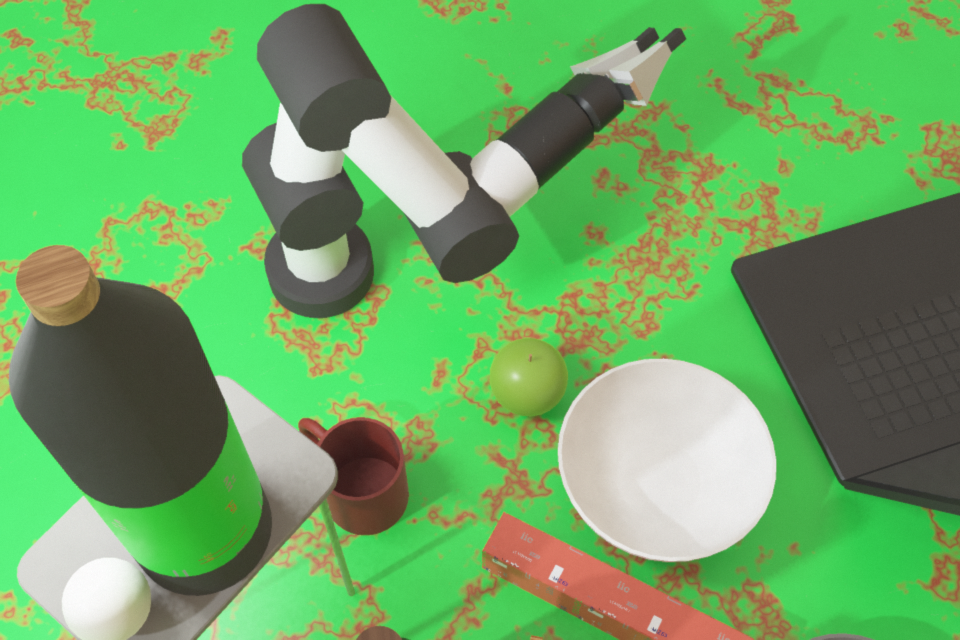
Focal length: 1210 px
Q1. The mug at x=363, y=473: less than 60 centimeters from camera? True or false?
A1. False

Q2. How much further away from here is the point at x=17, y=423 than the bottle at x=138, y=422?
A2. About 54.1 centimeters

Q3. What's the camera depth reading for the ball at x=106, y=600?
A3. About 69.7 centimeters

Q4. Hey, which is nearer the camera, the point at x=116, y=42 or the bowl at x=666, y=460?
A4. The bowl at x=666, y=460

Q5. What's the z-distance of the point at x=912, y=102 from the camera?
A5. About 126.4 centimeters

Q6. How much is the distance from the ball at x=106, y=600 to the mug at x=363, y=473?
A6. About 37.9 centimeters

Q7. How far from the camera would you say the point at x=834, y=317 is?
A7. About 112.6 centimeters

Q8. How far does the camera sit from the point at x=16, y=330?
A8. About 113.1 centimeters

